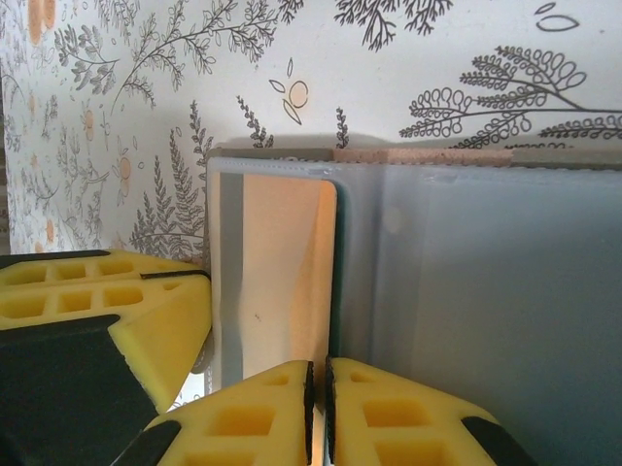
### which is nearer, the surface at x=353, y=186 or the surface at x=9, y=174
surface at x=353, y=186

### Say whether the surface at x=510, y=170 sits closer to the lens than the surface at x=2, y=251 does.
Yep

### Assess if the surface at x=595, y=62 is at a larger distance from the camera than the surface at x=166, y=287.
Nope

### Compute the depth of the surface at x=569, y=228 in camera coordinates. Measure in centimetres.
6.0

